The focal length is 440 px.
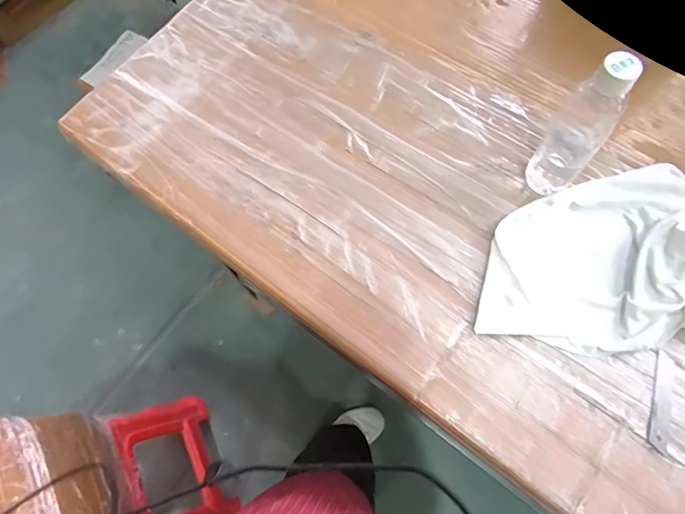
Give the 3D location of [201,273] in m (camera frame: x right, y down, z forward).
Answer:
(-0.466, 0.055, 1.457)

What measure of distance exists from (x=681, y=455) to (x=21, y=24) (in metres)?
2.608

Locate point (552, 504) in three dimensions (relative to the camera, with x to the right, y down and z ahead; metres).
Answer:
(0.211, 0.249, 0.443)

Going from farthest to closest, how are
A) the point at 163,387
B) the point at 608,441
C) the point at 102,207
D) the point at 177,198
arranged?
the point at 102,207, the point at 163,387, the point at 177,198, the point at 608,441

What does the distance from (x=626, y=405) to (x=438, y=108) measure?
0.428 metres

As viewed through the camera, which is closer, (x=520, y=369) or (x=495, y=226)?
(x=520, y=369)

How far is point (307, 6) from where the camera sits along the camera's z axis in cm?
69.9

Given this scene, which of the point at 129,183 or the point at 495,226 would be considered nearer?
the point at 495,226

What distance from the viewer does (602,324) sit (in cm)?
49.7

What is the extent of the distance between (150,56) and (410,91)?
404 mm

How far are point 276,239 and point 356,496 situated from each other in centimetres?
38.6

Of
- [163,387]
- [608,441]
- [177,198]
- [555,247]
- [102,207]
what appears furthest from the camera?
[102,207]

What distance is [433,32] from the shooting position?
663 millimetres

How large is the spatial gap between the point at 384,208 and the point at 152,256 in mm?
1162

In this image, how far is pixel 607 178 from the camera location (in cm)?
55.4

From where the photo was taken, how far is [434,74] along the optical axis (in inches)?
24.95

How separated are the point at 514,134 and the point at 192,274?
115.5 cm

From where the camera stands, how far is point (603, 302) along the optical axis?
50.8 cm

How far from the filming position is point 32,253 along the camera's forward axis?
156.0cm

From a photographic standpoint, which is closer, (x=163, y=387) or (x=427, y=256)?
(x=427, y=256)

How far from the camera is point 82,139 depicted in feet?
2.076

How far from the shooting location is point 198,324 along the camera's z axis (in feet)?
4.611

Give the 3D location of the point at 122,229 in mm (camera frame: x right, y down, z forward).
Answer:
(-765, -96, 1536)
